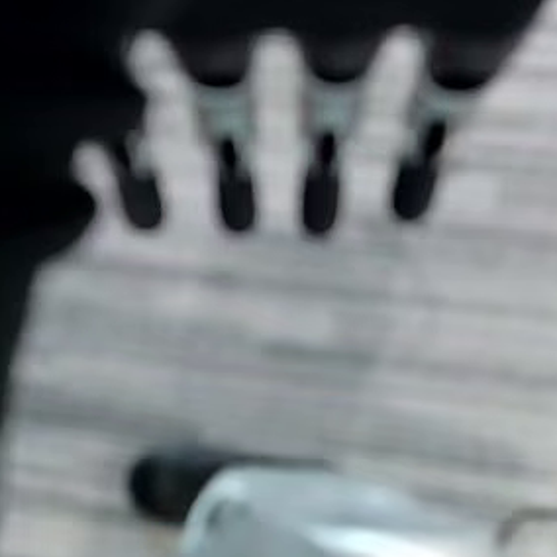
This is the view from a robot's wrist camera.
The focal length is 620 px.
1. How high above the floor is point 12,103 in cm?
Its height is 50.1 centimeters.
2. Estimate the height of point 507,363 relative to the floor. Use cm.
Its height is 0.0 centimeters.
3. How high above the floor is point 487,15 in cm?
Its height is 47.0 centimeters.
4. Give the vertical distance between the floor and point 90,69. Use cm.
Its height is 49.9 centimeters.
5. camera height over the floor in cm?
The camera is at 55.7 centimeters.
